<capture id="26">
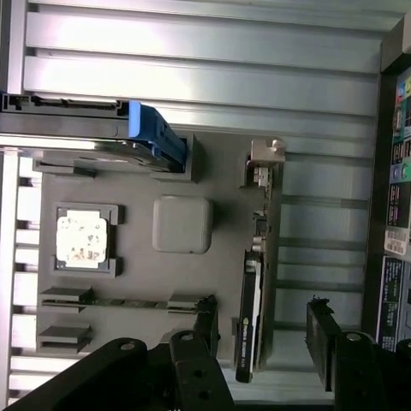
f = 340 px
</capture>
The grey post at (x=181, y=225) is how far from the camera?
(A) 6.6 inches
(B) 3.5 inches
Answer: A
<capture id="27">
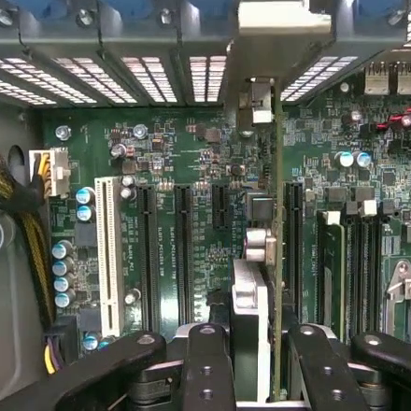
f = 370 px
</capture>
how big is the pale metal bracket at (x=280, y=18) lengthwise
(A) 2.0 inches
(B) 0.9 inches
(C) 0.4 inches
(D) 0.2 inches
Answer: B
